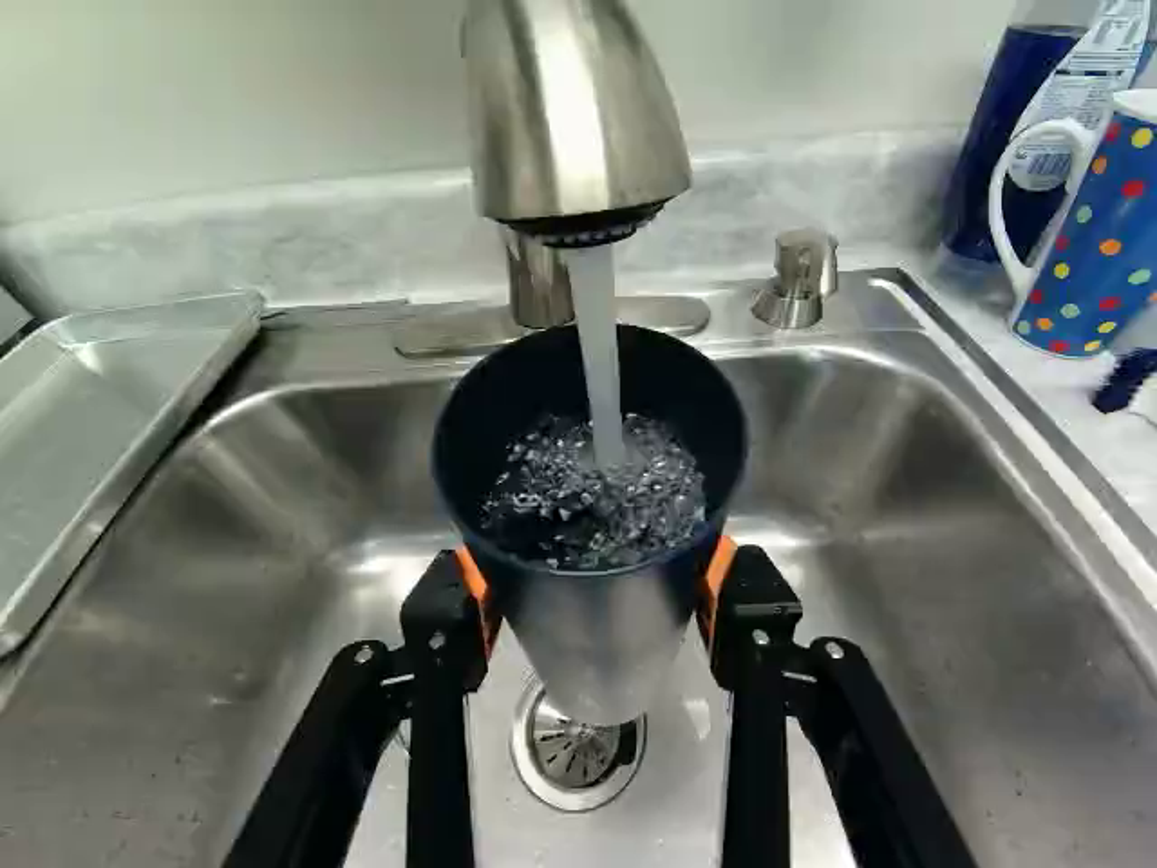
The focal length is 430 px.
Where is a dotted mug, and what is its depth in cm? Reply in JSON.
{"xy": [1087, 281], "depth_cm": 26.3}
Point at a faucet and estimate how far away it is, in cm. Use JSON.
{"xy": [789, 302], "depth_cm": 33.1}
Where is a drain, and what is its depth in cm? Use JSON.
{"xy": [575, 764], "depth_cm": 34.9}
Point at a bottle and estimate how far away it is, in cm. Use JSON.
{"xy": [1067, 44], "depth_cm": 24.0}
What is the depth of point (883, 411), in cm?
31.8
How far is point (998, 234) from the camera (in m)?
0.290
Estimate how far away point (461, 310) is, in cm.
38.2
